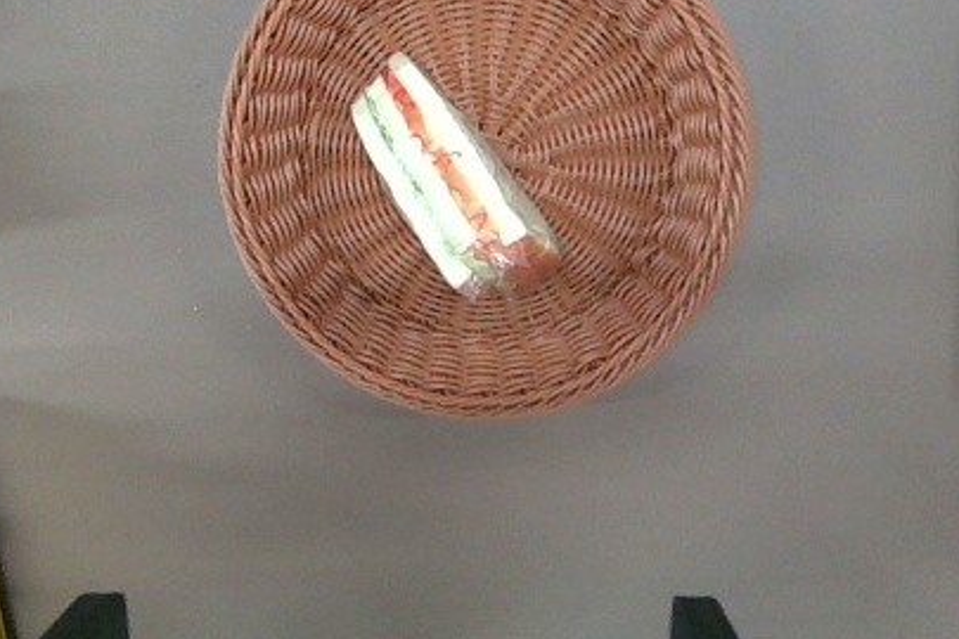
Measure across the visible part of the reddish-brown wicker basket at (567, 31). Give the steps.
Physical span: about 29.0 cm
Edges: (221, 147), (749, 147)
Span in pixels = 749 - 221 = 528 px
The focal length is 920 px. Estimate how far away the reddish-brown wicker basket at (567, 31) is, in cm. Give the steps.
Depth = focal length * physical span / span in pixels = 920 * 29.0 / 528 = 50.5 cm
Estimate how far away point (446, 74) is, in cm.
53.3
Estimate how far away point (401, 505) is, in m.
0.62
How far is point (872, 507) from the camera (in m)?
0.60
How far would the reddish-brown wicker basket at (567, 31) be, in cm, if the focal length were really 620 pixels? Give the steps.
Depth = focal length * physical span / span in pixels = 620 * 29.0 / 528 = 34.1 cm
